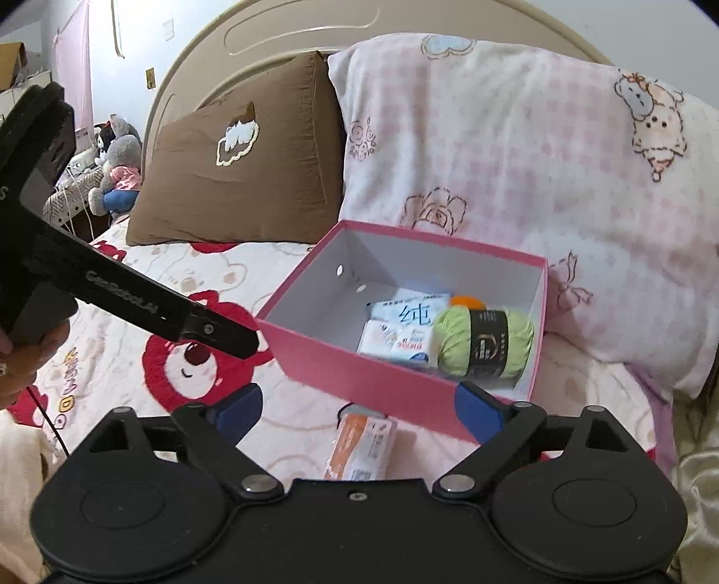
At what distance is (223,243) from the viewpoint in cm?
67.6

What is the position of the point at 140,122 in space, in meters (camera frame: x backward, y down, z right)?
(-1.033, -0.807, -0.929)

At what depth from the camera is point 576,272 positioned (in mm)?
353

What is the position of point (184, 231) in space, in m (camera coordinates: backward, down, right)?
(-0.691, -0.188, -0.408)

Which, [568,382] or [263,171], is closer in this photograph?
[568,382]

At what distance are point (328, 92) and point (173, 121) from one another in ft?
2.105

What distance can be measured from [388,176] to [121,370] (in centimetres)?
53.9

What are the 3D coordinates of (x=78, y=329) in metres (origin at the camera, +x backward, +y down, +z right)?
(-0.533, 0.038, -0.601)

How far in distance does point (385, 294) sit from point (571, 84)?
16.06 inches

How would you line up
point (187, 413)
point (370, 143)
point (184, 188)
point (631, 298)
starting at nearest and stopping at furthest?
1. point (187, 413)
2. point (631, 298)
3. point (370, 143)
4. point (184, 188)

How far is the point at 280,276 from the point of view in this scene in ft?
1.864

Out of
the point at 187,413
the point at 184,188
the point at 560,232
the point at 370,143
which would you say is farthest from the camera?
the point at 184,188

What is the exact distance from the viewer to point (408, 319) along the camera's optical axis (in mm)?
440

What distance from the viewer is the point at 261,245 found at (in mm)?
642

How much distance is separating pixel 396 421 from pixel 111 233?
1006mm

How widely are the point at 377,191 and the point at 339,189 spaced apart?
0.106 m

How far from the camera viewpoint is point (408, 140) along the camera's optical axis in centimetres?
43.7

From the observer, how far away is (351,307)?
50.2 cm

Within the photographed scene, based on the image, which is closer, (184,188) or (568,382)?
(568,382)

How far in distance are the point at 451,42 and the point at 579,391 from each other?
1.627 ft

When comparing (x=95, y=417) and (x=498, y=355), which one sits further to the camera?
(x=95, y=417)

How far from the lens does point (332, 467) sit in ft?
0.999

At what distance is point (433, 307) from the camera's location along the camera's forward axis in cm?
44.3
